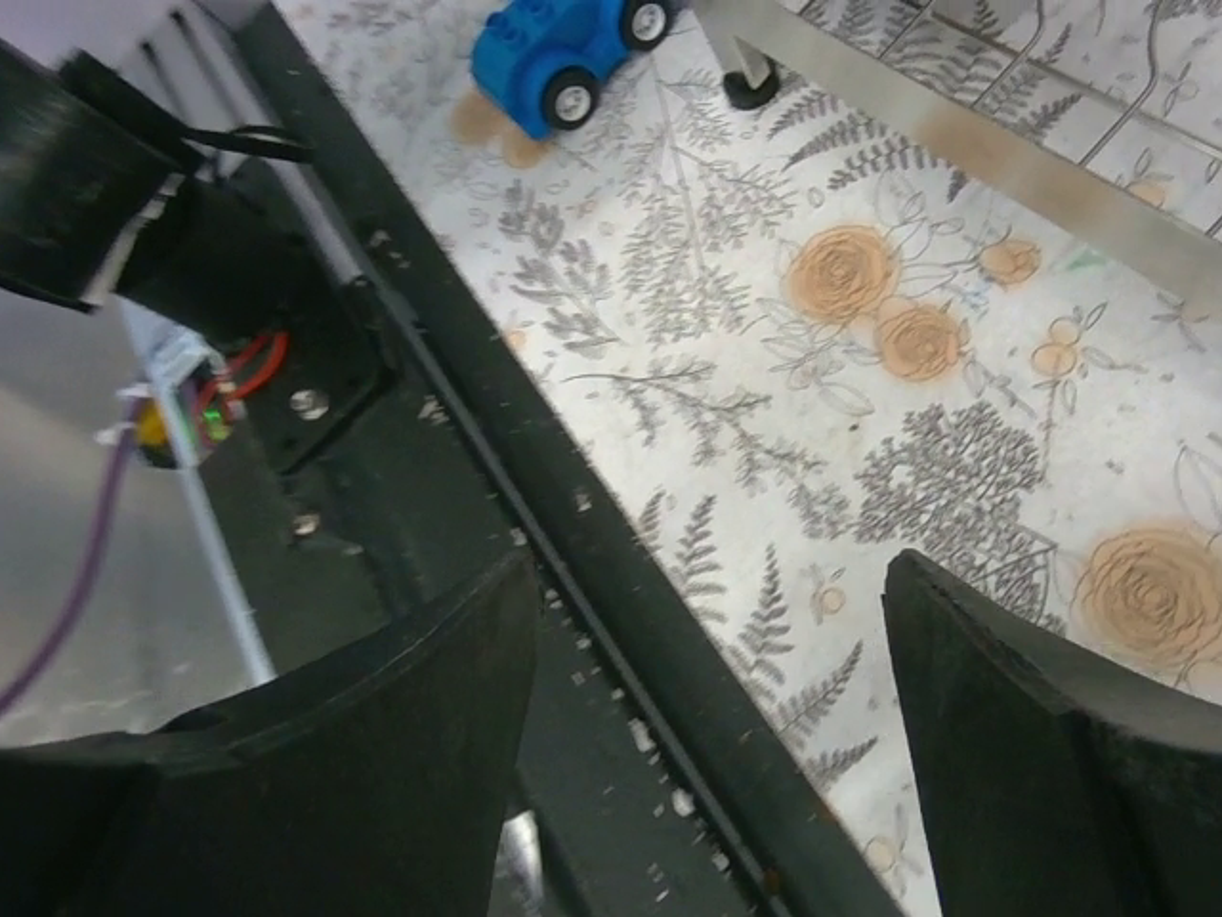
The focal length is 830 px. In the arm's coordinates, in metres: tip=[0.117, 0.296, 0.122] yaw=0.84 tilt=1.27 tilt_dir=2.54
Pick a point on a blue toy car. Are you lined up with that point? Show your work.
Blue toy car: pixel (552, 42)
Where the gripper would land, going straight down: (861, 657)
Gap right in the picture ≈ -0.105 m
Gap up in the picture ≈ 0.252 m
Picture right, in the arm's axes = (cos(yaw), sin(yaw)) = (cos(0.84), sin(0.84)) = (0.667, 0.745)
Picture up, in the arm's axes = (-sin(yaw), cos(yaw)) = (-0.745, 0.667)
Move = gap right × picture right + gap up × picture up = -0.105 × (0.667, 0.745) + 0.252 × (-0.745, 0.667) = (-0.258, 0.090) m
New position = tip + move = (0.117, 0.296) + (-0.258, 0.090) = (-0.141, 0.386) m
Length of the move = √((-0.258)² + 0.090²) = 0.273 m
Lined up (within 0.02 m)? 0.273 ≥ 0.02, so no
